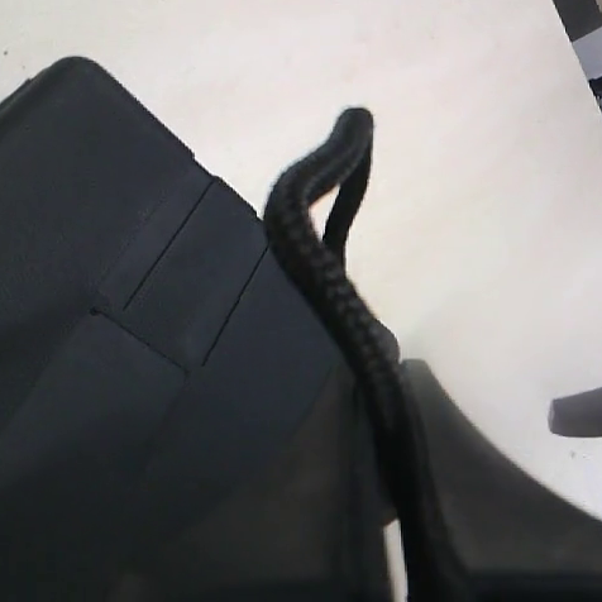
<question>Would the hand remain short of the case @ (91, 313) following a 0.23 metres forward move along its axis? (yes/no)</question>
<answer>No</answer>
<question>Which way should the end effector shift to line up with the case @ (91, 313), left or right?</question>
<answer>Left</answer>
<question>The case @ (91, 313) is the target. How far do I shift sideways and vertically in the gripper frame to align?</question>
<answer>Left 0.105 metres, then down 0.022 metres</answer>
